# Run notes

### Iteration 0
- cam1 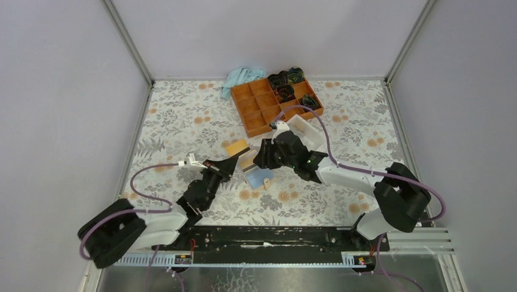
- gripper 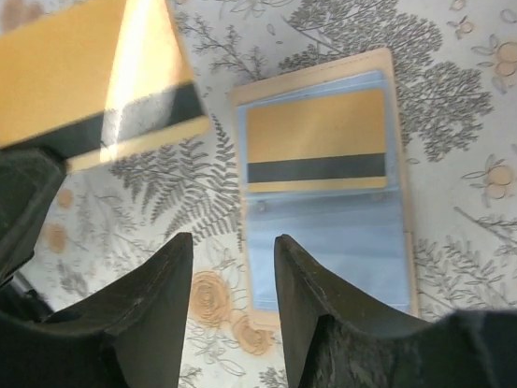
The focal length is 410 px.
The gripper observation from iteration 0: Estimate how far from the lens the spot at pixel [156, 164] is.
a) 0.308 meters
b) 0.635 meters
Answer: a) 0.308 meters
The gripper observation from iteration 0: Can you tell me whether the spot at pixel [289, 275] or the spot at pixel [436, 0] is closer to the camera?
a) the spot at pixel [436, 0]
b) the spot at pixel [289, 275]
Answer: b) the spot at pixel [289, 275]

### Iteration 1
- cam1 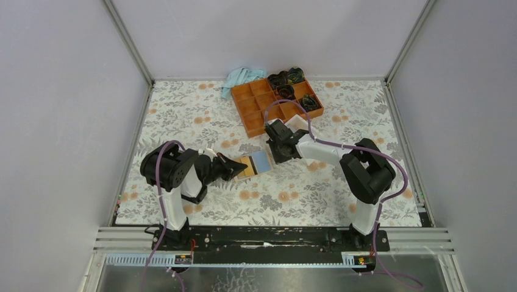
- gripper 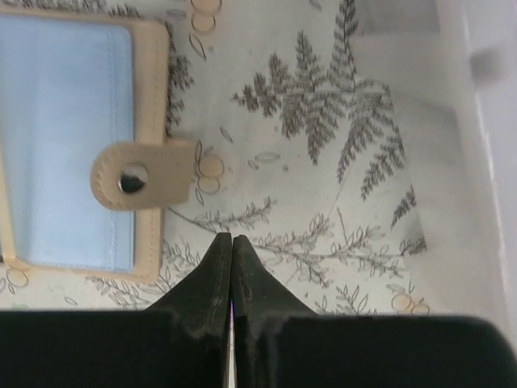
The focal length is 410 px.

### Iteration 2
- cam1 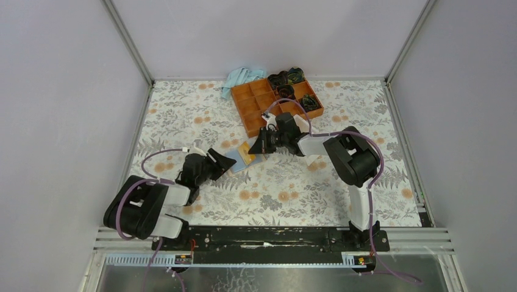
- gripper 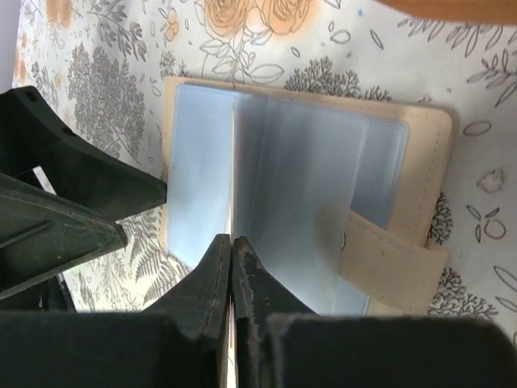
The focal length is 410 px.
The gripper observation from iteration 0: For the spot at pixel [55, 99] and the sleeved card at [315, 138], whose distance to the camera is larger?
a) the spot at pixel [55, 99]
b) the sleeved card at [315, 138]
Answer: b) the sleeved card at [315, 138]
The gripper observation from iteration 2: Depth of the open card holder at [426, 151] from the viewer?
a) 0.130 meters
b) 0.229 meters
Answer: a) 0.130 meters
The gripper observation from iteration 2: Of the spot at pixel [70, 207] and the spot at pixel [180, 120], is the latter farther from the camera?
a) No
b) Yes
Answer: b) Yes
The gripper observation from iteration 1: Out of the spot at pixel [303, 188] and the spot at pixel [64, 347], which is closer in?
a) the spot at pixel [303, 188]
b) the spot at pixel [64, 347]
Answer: b) the spot at pixel [64, 347]
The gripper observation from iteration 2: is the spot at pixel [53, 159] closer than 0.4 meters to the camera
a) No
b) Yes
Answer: b) Yes
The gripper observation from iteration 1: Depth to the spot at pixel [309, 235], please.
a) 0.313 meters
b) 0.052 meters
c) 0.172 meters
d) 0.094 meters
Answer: c) 0.172 meters
